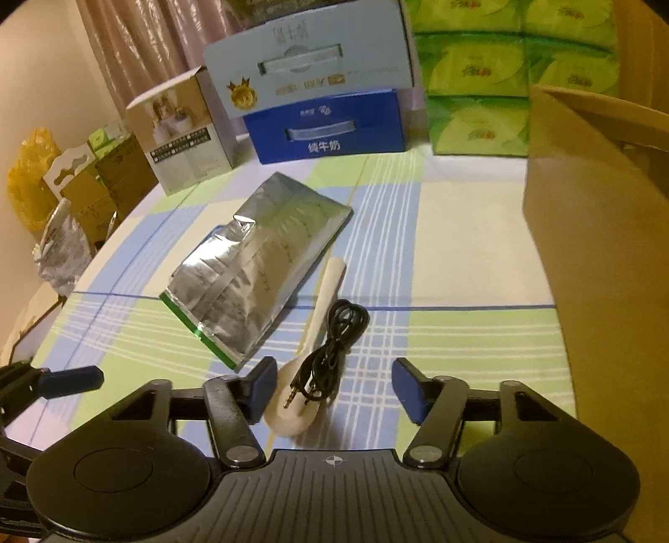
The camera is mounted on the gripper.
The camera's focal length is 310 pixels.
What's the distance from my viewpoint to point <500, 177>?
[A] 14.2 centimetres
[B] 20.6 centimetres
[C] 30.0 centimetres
C
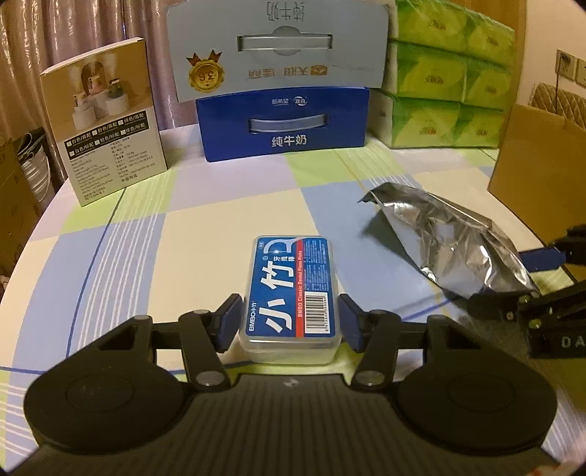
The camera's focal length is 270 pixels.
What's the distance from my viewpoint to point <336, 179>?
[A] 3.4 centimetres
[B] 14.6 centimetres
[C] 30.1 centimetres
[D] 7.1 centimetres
C
